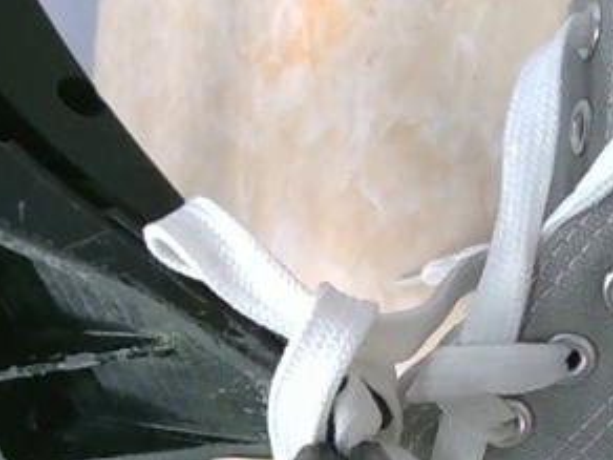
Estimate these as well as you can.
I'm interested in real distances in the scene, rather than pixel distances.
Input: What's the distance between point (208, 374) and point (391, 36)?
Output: 178 millimetres
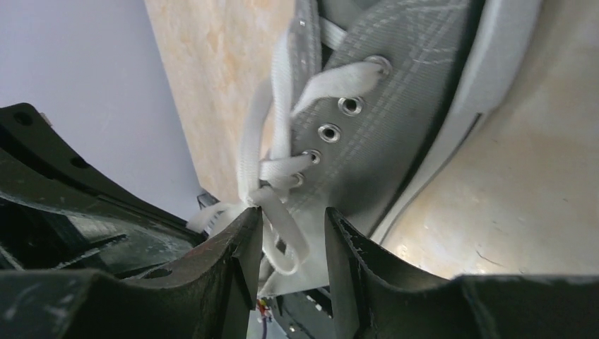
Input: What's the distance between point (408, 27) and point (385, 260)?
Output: 70 millimetres
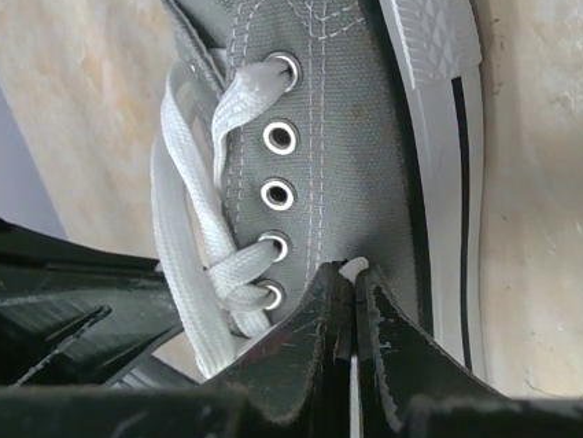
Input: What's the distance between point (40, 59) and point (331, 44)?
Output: 414 millimetres
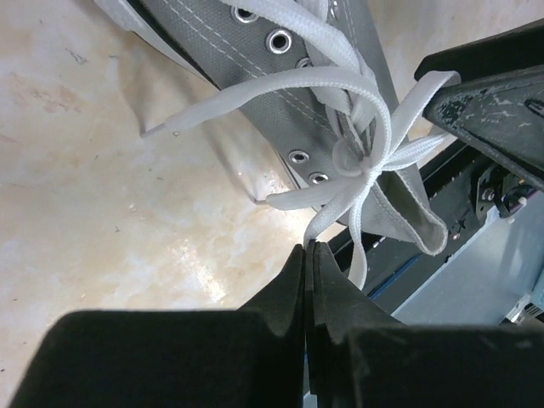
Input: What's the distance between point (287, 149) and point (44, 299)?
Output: 129 millimetres
